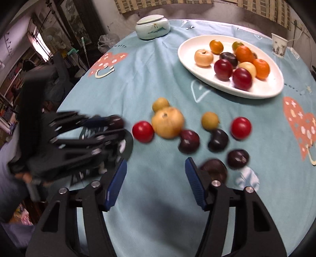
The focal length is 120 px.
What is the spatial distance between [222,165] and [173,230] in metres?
0.102

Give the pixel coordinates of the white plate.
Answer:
[262,93]

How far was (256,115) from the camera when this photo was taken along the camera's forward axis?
148 millimetres

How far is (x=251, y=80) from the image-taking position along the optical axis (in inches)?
5.58

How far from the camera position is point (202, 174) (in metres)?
0.087

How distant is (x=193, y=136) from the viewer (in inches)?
5.81

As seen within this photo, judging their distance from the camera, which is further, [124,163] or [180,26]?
[180,26]

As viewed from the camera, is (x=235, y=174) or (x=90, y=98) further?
(x=90, y=98)

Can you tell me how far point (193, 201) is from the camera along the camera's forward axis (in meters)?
0.125

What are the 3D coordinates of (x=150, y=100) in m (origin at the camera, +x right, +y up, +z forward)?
(-0.011, 0.052, 0.214)

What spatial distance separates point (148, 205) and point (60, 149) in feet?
0.401

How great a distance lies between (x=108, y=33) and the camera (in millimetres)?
1096

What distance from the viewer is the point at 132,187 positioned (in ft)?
0.493

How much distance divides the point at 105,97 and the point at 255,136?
0.973 feet

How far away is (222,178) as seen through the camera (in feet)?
0.380

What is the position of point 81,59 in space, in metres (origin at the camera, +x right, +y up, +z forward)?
(-1.028, 0.952, 1.231)

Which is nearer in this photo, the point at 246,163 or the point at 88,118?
the point at 246,163

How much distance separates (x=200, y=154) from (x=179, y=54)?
198mm
